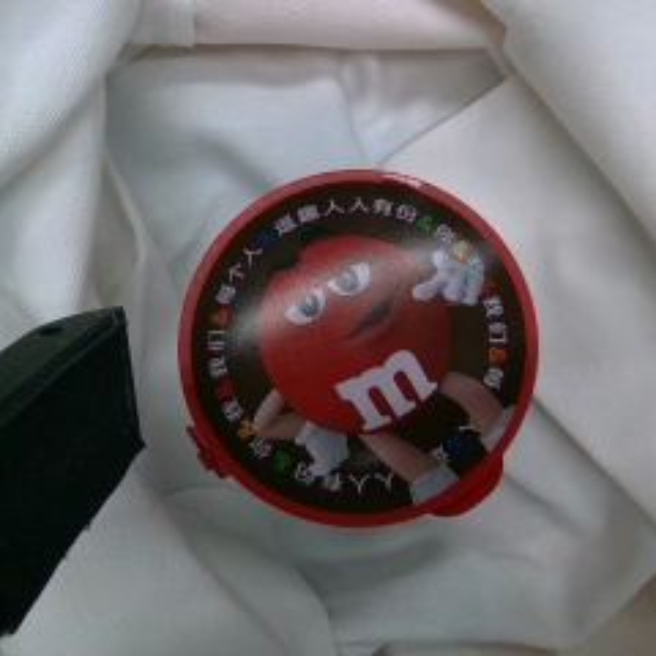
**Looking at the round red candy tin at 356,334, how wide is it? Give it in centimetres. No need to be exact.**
6 centimetres.

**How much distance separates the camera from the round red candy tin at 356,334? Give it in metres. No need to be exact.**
0.10 metres.

